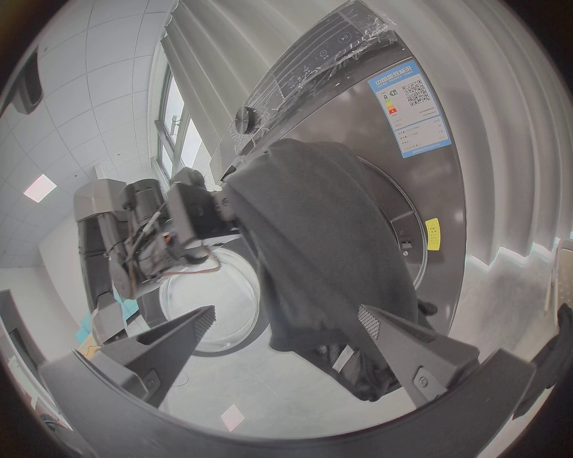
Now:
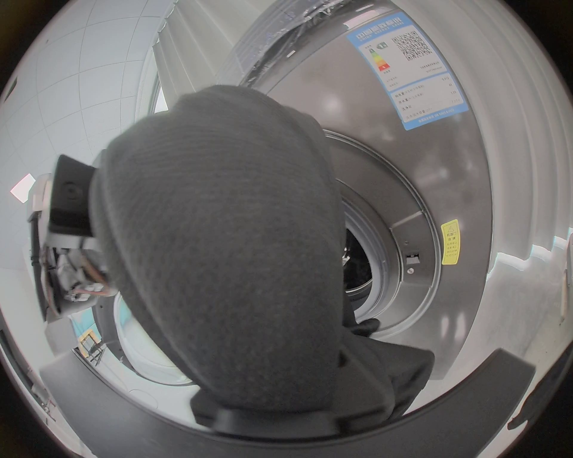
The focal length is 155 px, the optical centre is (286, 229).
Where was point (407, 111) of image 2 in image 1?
[405, 145]
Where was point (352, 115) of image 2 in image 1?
[366, 143]
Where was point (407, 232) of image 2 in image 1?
[402, 225]
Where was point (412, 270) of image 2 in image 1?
[406, 253]
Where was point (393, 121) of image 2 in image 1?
[394, 150]
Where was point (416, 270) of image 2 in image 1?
[409, 253]
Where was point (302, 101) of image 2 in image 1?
[330, 128]
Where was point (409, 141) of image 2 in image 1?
[405, 164]
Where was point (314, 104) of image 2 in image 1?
[339, 132]
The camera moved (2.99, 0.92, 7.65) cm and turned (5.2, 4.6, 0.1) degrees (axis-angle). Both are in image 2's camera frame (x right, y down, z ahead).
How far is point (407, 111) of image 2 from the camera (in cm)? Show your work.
Same point in image 1: (405, 145)
Lens distortion: too large to triangulate
Depth ≈ 9.0 cm
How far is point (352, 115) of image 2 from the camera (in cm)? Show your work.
Same point in image 1: (366, 143)
Lens distortion: too large to triangulate
Depth ≈ 12.0 cm
